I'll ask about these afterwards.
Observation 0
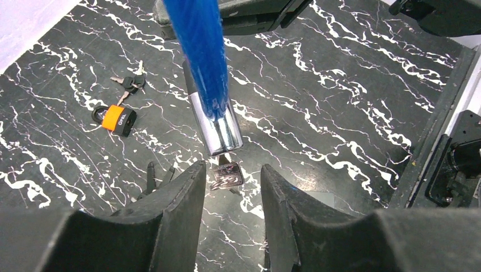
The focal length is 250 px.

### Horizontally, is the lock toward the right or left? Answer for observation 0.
Left.

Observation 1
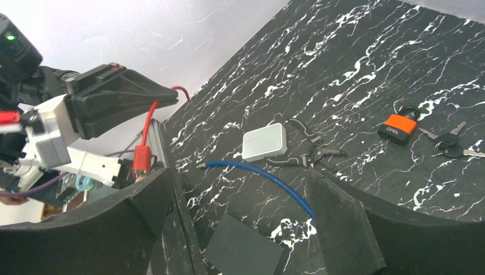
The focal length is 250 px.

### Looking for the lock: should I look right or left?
Right.

